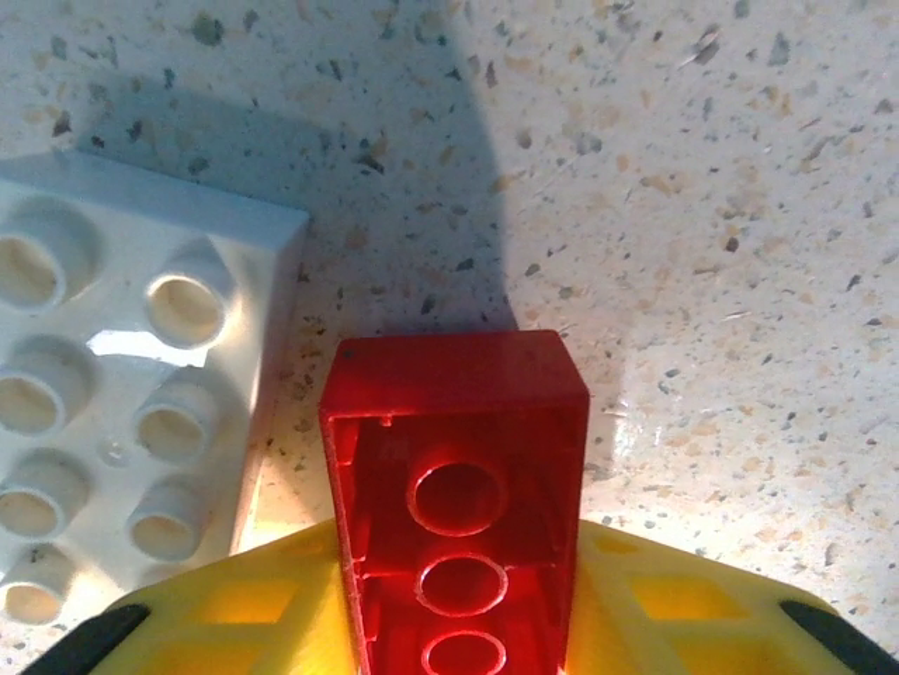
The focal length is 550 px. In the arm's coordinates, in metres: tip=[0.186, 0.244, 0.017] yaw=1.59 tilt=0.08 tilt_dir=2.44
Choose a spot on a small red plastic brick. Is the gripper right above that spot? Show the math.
Small red plastic brick: at (457, 464)
Spot straight below the gripper: (459, 547)
Offset right in the picture ~ -0.002 m
Offset up in the picture ~ 0.025 m
Picture right, in the arm's axes = (cos(yaw), sin(yaw)) = (cos(1.59), sin(1.59)) = (-0.019, 1.000)
Picture up, in the arm's axes = (-sin(yaw), cos(yaw)) = (-1.000, -0.019)
Move = offset right * picture right + offset up * picture up = -0.002 * (-0.019, 1.000) + 0.025 * (-1.000, -0.019) = (-0.025, -0.002) m
Target = tip + move = (0.186, 0.244) + (-0.025, -0.002) = (0.161, 0.242) m
Distance to move = sqrt((-0.025)**2 + (-0.002)**2) = 0.025 m
Lined up (within 0.02 m)? 0.025 >= 0.02, so no
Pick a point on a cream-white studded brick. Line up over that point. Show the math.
Cream-white studded brick: at (127, 422)
Spot straight below the gripper: (459, 547)
Offset right in the picture ~ -0.041 m
Offset up in the picture ~ 0.034 m
Picture right, in the arm's axes = (cos(yaw), sin(yaw)) = (cos(1.59), sin(1.59)) = (-0.019, 1.000)
Picture up, in the arm's axes = (-sin(yaw), cos(yaw)) = (-1.000, -0.019)
Move = offset right * picture right + offset up * picture up = -0.041 * (-0.019, 1.000) + 0.034 * (-1.000, -0.019) = (-0.033, -0.042) m
Target = tip + move = (0.186, 0.244) + (-0.033, -0.042) = (0.153, 0.202) m
Distance to move = sqrt((-0.033)**2 + (-0.042)**2) = 0.053 m
Lined up before moving (within 0.02 m)? 0.053 >= 0.02, so no
